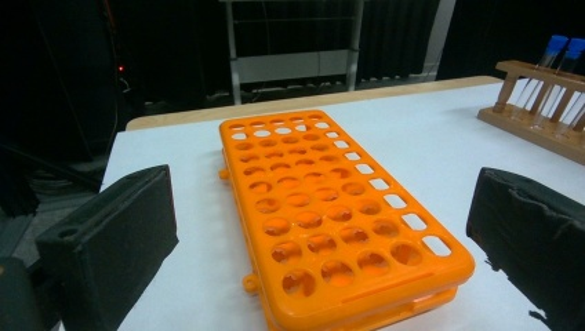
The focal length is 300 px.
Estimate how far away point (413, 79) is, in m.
2.620
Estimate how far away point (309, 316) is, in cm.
14.7
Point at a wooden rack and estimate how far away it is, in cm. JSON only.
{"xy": [538, 130], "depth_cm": 39.8}
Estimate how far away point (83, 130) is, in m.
1.275
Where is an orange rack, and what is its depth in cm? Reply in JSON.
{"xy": [331, 213], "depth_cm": 21.4}
